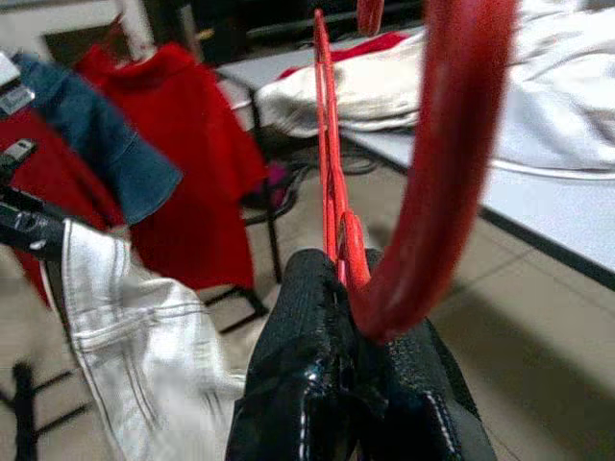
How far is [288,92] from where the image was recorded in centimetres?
46.7

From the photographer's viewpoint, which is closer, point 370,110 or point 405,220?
point 405,220

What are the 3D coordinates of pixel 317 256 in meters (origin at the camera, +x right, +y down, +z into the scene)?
(0.002, 0.007, 0.085)

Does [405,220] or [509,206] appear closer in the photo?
[405,220]

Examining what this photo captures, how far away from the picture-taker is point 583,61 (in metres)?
0.38

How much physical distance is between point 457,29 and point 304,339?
0.05m

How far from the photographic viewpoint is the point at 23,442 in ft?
2.76

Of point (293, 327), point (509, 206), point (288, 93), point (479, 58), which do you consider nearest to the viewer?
point (479, 58)

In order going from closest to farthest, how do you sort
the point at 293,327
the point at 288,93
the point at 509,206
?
the point at 293,327, the point at 509,206, the point at 288,93

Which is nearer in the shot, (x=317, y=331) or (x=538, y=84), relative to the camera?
(x=317, y=331)

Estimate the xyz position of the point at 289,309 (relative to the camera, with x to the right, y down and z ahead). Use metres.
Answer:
(-0.003, 0.015, 0.069)

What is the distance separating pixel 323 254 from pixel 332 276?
1.0cm

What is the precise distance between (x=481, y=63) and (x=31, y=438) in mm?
1126

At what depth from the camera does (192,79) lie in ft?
2.55

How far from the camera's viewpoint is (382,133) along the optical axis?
51.3 centimetres

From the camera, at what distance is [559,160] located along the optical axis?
0.39m

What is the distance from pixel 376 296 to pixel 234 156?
0.80 metres

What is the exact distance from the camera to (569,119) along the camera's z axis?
14.45 inches

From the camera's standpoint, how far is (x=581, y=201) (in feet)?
1.15

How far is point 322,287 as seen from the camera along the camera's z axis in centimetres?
7.2

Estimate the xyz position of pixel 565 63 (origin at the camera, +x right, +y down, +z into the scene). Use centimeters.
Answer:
(25.6, -16.3, 38.5)

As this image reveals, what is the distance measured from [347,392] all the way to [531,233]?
332 millimetres
